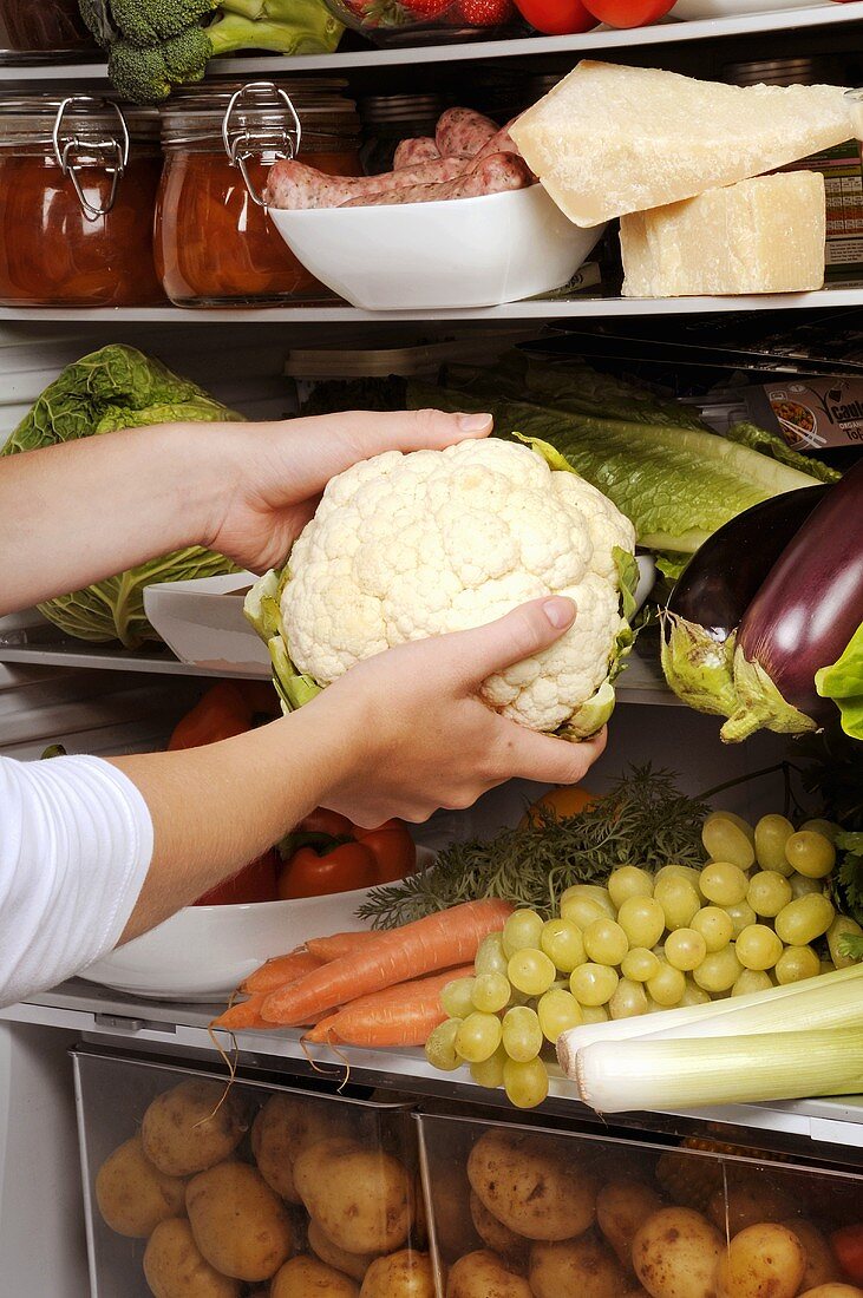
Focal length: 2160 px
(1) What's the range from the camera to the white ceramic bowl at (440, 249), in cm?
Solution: 107.4 cm
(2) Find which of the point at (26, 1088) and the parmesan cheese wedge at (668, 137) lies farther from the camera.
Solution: The point at (26, 1088)
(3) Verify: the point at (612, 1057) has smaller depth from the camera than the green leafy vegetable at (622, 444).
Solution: Yes
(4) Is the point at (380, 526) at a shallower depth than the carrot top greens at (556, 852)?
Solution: Yes
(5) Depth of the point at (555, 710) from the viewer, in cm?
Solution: 104.2 cm
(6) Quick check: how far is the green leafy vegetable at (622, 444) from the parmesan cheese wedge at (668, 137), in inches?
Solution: 8.5 in
